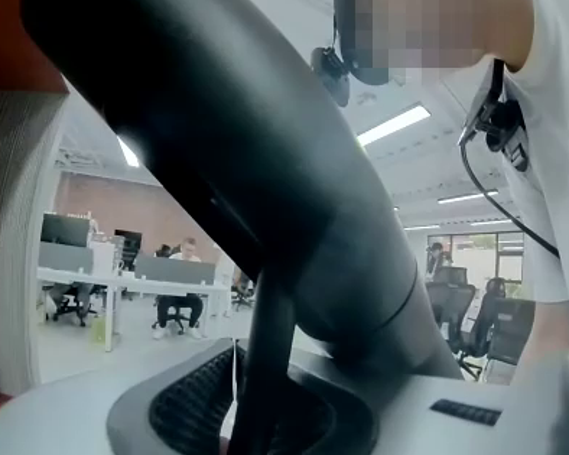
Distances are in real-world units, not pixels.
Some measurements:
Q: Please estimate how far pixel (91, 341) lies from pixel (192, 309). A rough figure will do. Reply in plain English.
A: A straight line from pixel (91, 341) to pixel (192, 309) would be 1.3 m long.
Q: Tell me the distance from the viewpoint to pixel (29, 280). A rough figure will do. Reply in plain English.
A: Relative to the camera, pixel (29, 280) sits at a depth of 0.1 m.
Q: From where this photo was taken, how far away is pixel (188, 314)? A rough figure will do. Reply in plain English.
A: From the lens, pixel (188, 314) is about 2.6 m away.
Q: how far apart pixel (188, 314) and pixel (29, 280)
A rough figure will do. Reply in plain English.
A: Pixel (29, 280) lies at a distance from pixel (188, 314) of about 3.0 m.
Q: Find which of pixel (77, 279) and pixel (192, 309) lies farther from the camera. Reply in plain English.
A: Comparing how far pixel (77, 279) and pixel (192, 309) are from the camera, the farther is pixel (192, 309).
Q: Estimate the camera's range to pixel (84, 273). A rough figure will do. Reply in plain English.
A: The camera is separated from pixel (84, 273) by 1.5 m.
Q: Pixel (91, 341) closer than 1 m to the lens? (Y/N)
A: N.
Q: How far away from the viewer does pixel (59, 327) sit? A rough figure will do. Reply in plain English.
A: The photo places pixel (59, 327) at a depth of 1.6 m.
